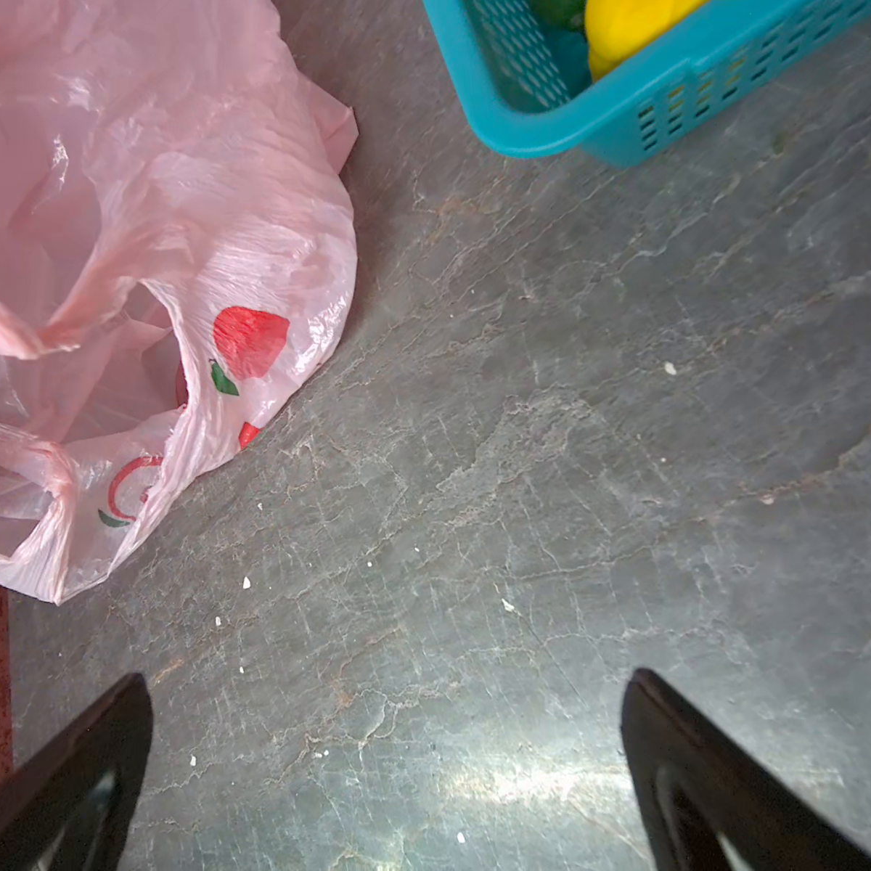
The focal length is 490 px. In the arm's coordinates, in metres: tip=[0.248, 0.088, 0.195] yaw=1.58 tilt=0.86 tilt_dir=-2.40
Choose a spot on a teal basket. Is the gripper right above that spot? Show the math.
Teal basket: pixel (570, 113)
Spot straight below the gripper: (605, 573)
Offset right in the image ~ 0.023 m (as if seen from straight overhead; perspective puts the point's pixel left of the landing spot)
Offset up in the image ~ 0.152 m
Image right, in the arm's axes = (cos(yaw), sin(yaw)) = (cos(1.58), sin(1.58)) = (-0.009, 1.000)
Image up, in the arm's axes = (-sin(yaw), cos(yaw)) = (-1.000, -0.009)
Move = offset right * image right + offset up * image up = 0.023 * (-0.009, 1.000) + 0.152 * (-1.000, -0.009) = (-0.152, 0.022) m
Target = tip + move = (0.248, 0.088) + (-0.152, 0.022) = (0.096, 0.110) m
Distance to move = sqrt((-0.152)**2 + 0.022**2) = 0.154 m
Lined up (within 0.02 m)? 0.154 >= 0.02, so no
